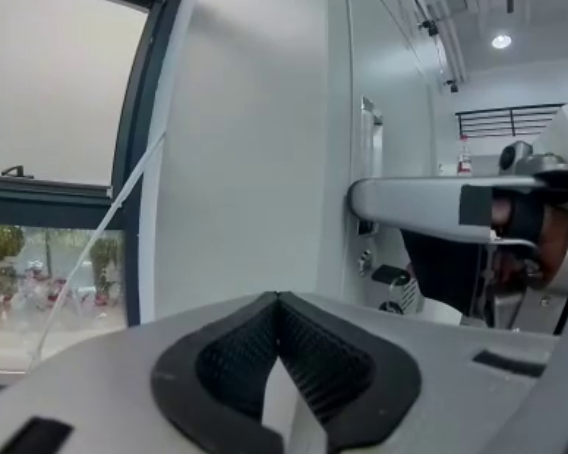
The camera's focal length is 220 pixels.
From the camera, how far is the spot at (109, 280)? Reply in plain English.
Its depth is about 69.0 centimeters.
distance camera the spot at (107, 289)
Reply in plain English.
Maybe 69.4 centimeters.
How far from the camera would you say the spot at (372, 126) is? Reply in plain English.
The depth is 15.9 centimeters.
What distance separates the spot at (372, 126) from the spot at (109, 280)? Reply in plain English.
Just about 93.4 centimeters.
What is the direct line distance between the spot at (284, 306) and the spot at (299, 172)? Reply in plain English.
That's roughly 7.9 centimeters.
